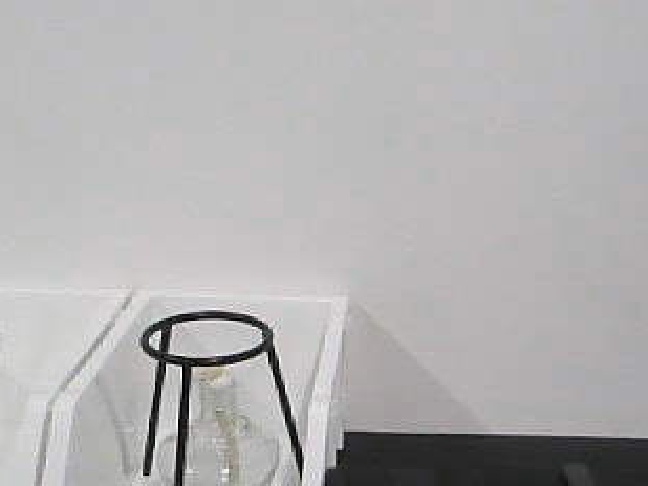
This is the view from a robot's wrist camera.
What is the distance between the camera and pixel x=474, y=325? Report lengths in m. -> 0.782 m
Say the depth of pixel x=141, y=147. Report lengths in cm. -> 76.0 cm
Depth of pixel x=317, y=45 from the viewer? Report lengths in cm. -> 72.7 cm
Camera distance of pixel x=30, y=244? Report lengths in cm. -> 78.9 cm
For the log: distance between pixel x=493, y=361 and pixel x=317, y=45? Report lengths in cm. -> 27.4 cm
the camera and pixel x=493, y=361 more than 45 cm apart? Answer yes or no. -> Yes
